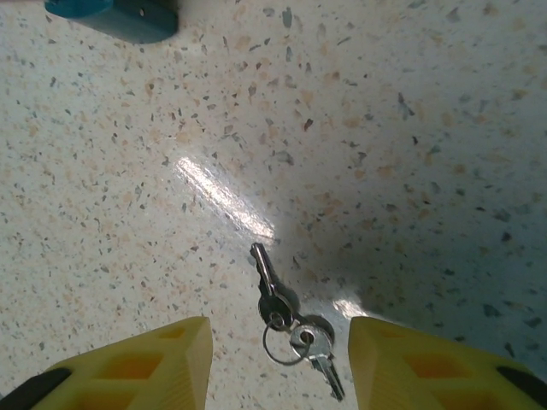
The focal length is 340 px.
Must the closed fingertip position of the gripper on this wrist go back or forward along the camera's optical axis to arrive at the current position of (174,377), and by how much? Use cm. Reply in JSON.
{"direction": "back", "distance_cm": 2.9}

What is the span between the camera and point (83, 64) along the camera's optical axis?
122mm

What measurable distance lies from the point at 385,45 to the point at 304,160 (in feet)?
0.120

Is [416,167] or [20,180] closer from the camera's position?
[416,167]

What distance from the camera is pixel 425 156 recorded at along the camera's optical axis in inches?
3.43

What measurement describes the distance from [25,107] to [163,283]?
0.093 meters

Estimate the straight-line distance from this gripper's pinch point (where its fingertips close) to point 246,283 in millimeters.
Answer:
27

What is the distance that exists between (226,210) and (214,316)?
0.138 feet

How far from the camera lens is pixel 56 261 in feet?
0.498

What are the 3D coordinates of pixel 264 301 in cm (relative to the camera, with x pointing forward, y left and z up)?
(11.4, 0.3, -3.2)

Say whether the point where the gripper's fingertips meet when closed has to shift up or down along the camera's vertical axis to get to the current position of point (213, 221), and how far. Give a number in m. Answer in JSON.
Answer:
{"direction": "up", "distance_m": 0.030}

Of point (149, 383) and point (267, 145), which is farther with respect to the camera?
point (267, 145)

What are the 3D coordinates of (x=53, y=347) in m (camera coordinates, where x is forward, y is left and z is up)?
(0.167, 0.112, -0.070)

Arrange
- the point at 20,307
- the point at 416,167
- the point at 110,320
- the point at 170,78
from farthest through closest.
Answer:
the point at 20,307 > the point at 110,320 > the point at 170,78 > the point at 416,167

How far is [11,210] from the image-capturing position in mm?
156

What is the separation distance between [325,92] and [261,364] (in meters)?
0.095

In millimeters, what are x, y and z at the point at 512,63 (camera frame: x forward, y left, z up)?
(76, -55, 33)

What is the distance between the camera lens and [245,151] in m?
0.105

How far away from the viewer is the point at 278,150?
0.101 meters

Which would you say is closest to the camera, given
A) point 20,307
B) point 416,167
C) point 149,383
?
point 149,383

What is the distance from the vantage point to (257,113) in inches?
3.99

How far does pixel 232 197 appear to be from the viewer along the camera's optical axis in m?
0.111

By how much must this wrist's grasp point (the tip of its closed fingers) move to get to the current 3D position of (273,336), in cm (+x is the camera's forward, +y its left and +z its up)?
(2.4, 0.2, -1.0)

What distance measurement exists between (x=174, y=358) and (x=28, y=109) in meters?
0.129

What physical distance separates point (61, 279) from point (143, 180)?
2.87 inches

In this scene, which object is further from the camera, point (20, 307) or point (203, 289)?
point (20, 307)

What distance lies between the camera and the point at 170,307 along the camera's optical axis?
0.132 meters
